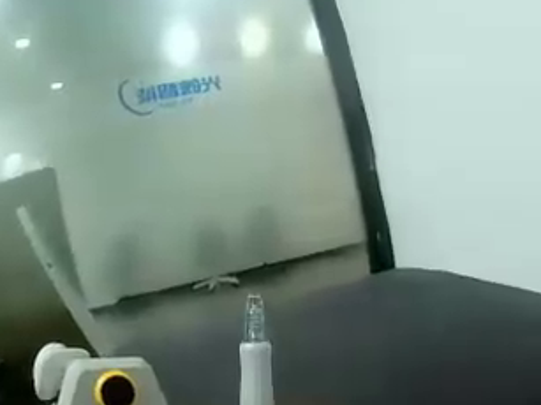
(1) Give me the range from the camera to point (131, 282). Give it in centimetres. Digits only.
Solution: 79.6
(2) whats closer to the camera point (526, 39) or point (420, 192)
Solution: point (526, 39)
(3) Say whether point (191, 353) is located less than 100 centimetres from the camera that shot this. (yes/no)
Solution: yes
